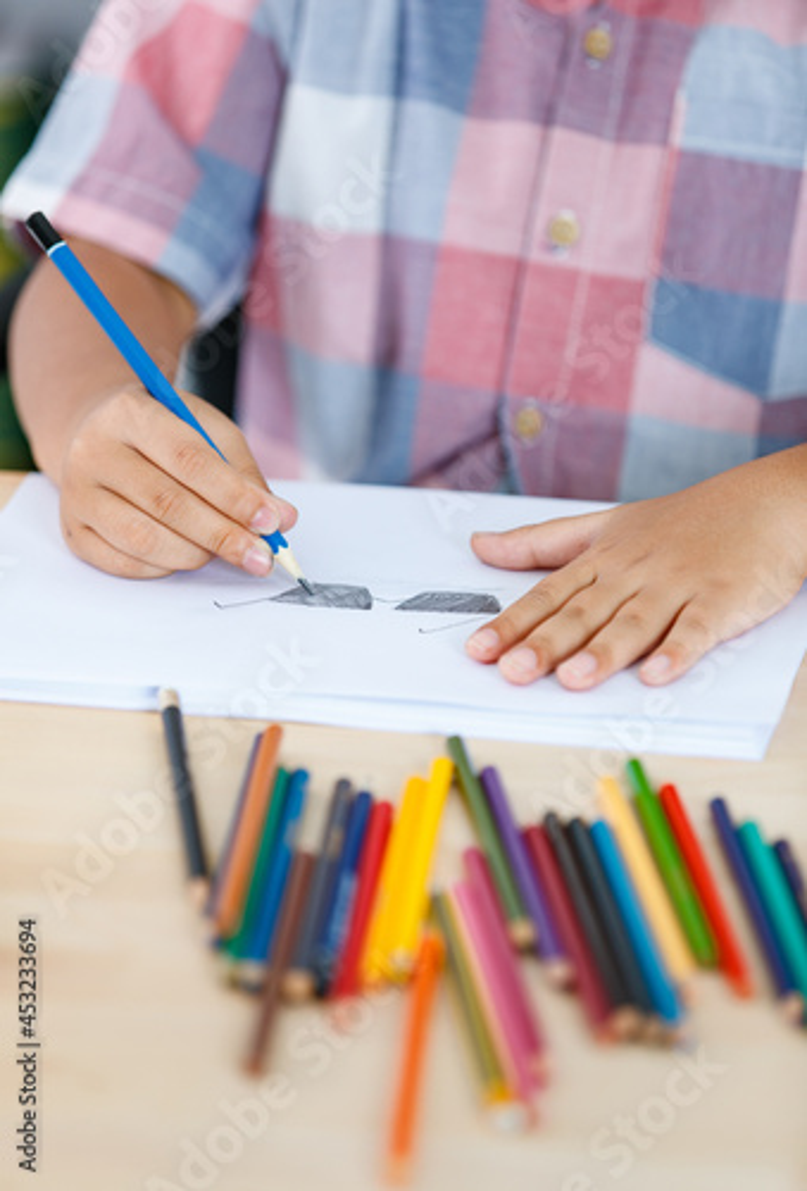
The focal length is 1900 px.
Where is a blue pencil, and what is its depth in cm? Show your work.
Location: (136, 356)
Edge pixels: (32, 217), (313, 594)
Span in the image = √((313 - 32)² + (594 - 217)²) = 470 px
True span ≈ 19.3 cm
Depth = focal length · true span / span in the image = 1900 · 19.3 / 470 = 78.0 cm
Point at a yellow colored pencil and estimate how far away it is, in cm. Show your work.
Location: (646, 880)
Edge pixels: (603, 777), (686, 980)
Span in the image = √((686 - 603)² + (980 - 777)²) = 219 px
True span ≈ 7.0 cm
Depth = focal length · true span / span in the image = 1900 · 7.0 / 219 = 60.7 cm
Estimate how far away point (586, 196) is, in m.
1.051
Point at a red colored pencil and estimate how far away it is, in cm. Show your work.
Location: (708, 892)
Edge pixels: (667, 784), (746, 994)
Span in the image = √((746 - 667)² + (994 - 784)²) = 224 px
True span ≈ 7.0 cm
Depth = focal length · true span / span in the image = 1900 · 7.0 / 224 = 59.4 cm
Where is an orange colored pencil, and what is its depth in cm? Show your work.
Location: (248, 834)
Edge pixels: (222, 937), (274, 725)
Span in the image = √((274 - 222)² + (937 - 725)²) = 218 px
True span ≈ 7.0 cm
Depth = focal length · true span / span in the image = 1900 · 7.0 / 218 = 61.0 cm
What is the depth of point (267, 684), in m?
0.720
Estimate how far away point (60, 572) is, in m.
0.812
